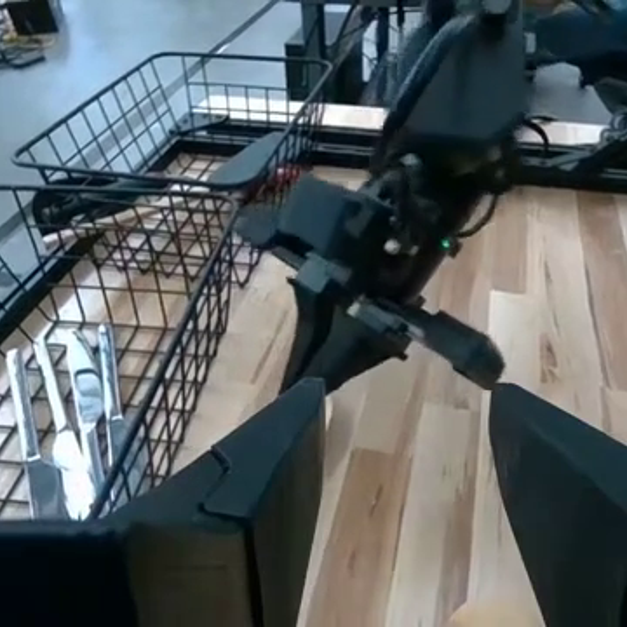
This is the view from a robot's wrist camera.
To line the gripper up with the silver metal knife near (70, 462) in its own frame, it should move 210 millimeters left and 171 millimeters down.
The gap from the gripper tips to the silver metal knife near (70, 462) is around 357 millimeters.
